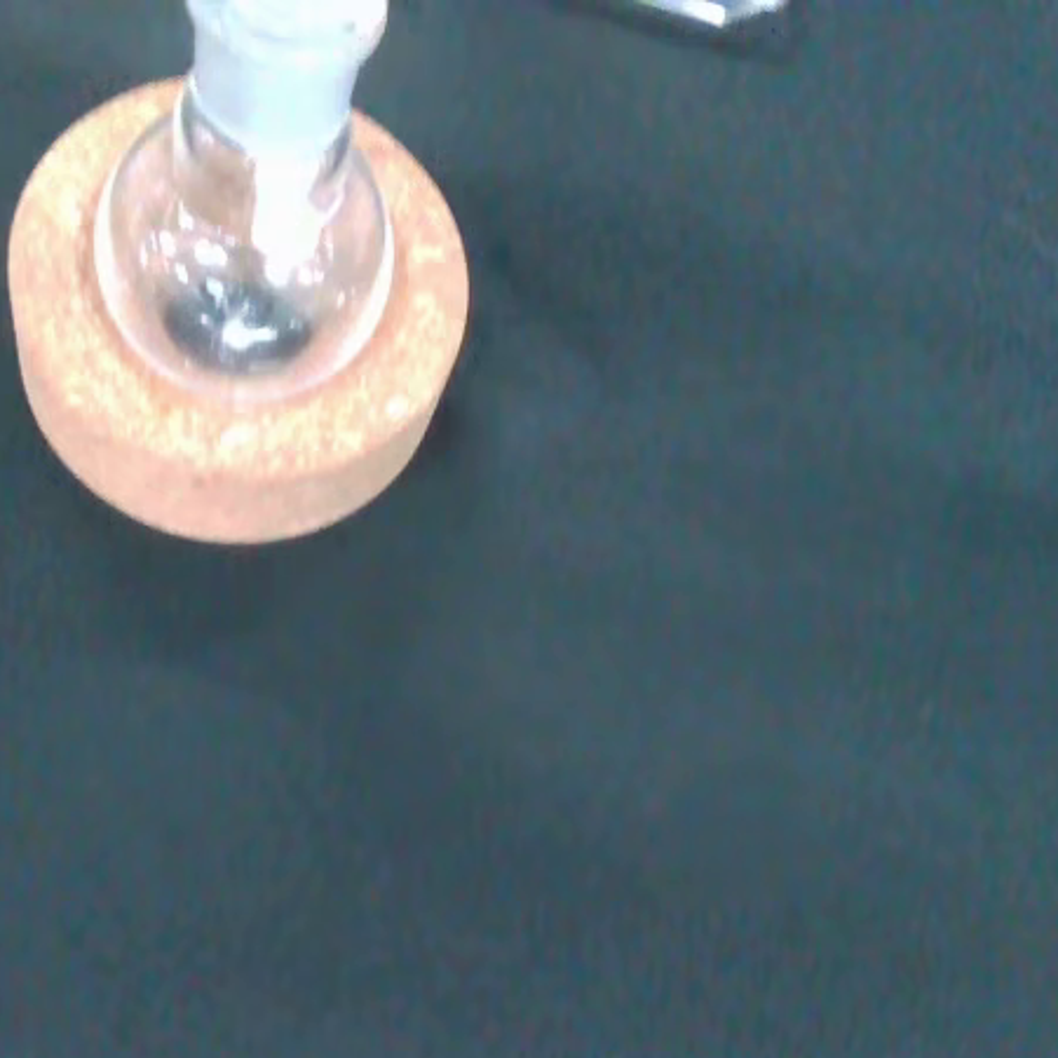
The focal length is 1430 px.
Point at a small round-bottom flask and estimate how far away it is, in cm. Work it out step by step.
Position in the image: (242, 224)
Edge pixels: (102, 201), (383, 201)
Apparent size = 383 − 102 = 281 px
True size ≈ 4.6 cm
Distance from the camera = focal length × true size ÷ apparent size = 1430 × 4.6 ÷ 281 = 23.4 cm
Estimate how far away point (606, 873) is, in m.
0.247
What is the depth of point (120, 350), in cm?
23.4
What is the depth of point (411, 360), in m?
0.243
